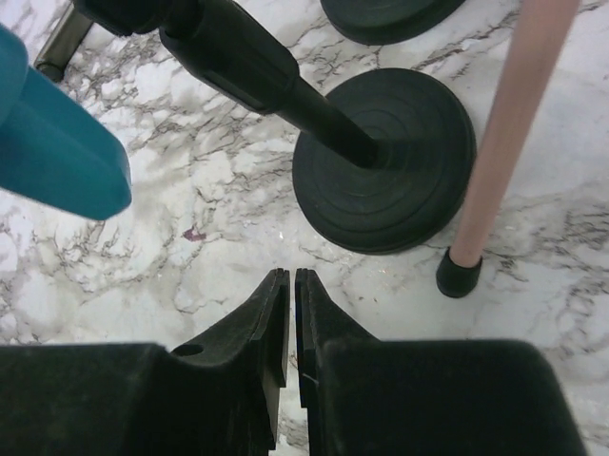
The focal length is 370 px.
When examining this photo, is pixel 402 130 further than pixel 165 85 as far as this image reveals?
No

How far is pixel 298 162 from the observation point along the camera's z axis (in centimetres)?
24.3

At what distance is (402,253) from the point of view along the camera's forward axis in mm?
213

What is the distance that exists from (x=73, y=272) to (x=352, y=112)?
13.19 inches

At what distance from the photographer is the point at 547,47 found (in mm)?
98

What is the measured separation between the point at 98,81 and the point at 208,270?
0.273 meters

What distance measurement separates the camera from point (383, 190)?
207 mm

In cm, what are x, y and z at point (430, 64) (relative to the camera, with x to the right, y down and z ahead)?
(7.2, -9.8, 21.7)

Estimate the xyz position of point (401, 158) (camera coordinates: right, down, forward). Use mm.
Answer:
(51, -40, 204)

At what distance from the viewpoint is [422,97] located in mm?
204

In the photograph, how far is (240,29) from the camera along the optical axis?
0.335 ft

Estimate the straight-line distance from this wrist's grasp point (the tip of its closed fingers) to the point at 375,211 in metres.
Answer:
0.080

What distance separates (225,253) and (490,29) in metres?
0.220

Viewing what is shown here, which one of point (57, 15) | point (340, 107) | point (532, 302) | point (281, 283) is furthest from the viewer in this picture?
point (57, 15)

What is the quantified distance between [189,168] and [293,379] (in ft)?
0.614

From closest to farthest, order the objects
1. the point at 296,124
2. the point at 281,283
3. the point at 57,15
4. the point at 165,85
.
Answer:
the point at 281,283 → the point at 296,124 → the point at 165,85 → the point at 57,15

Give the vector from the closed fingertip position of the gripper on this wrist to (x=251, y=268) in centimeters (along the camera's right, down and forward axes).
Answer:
(-3.4, 0.7, 11.7)

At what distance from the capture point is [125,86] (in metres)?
0.375

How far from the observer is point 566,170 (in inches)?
6.97

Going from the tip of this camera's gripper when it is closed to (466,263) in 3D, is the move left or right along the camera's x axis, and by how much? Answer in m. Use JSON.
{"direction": "right", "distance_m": 0.078}

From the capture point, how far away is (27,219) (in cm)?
45.1

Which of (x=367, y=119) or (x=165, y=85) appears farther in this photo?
(x=165, y=85)

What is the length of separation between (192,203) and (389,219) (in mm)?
172

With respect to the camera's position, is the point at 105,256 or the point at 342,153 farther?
the point at 105,256

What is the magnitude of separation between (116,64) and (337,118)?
33.6 cm

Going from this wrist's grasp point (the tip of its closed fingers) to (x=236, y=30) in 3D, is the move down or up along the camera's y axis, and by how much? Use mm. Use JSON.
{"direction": "up", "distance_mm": 74}

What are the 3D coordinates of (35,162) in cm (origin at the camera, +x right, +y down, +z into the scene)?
(-5.3, -1.3, 7.2)
